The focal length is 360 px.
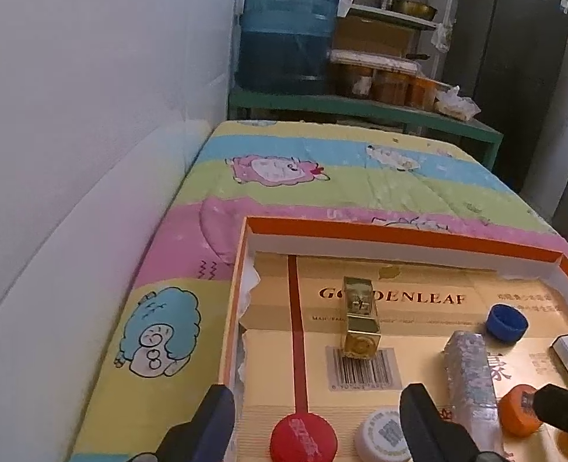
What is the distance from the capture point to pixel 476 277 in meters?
0.269

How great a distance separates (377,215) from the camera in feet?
1.140

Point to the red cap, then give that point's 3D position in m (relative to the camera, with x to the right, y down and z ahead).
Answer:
(304,444), at (0.007, 0.088, 0.130)

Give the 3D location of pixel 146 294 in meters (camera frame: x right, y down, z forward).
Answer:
(-0.095, 0.040, 0.230)

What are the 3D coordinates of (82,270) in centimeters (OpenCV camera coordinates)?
(-11.5, 1.7, 18.0)

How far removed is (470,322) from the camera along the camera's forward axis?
0.716 feet

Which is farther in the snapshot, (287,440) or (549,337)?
(549,337)

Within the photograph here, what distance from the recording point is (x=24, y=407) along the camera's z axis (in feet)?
0.355

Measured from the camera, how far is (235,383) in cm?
16.2

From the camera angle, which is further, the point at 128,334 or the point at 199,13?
the point at 199,13

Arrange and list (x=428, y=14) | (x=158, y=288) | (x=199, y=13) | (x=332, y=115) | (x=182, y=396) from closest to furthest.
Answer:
(x=182, y=396), (x=158, y=288), (x=199, y=13), (x=332, y=115), (x=428, y=14)

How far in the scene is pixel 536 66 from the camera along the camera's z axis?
1.549m

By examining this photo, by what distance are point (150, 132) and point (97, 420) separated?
23.8 centimetres

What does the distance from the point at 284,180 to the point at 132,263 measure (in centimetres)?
20.8

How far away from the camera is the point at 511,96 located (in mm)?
1673

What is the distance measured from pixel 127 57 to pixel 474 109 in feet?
3.452

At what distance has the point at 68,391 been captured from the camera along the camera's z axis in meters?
0.147

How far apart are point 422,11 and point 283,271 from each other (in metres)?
2.027
